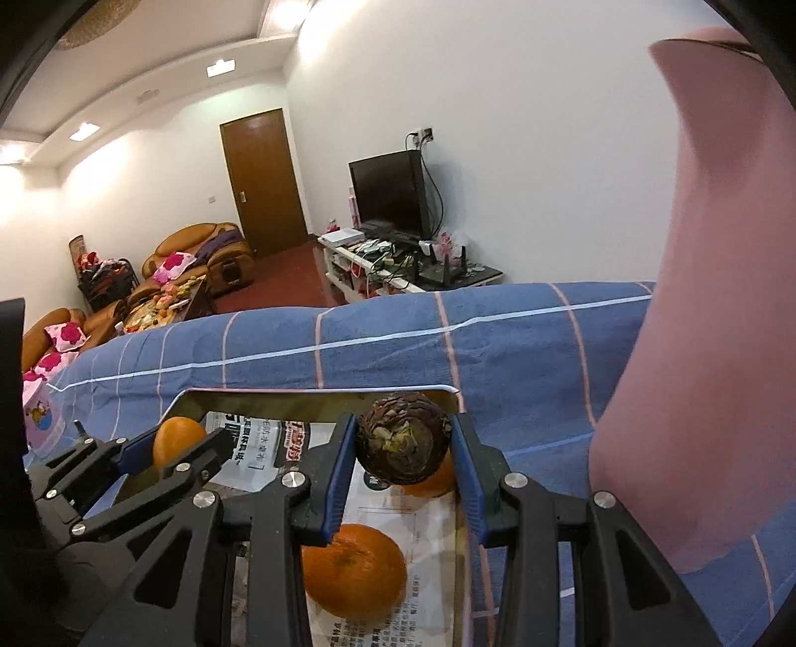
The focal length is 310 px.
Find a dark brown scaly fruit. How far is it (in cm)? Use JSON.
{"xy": [404, 438], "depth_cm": 10.4}
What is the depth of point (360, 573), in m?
0.093
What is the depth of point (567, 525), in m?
0.059
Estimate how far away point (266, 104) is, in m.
2.949
